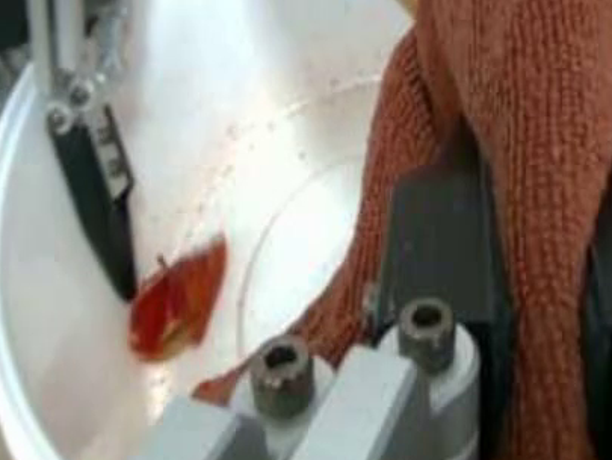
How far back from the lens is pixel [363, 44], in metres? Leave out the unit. 0.337
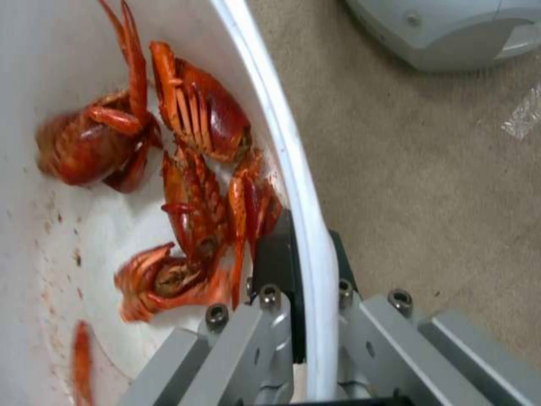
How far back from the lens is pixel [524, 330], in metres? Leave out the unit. 0.570
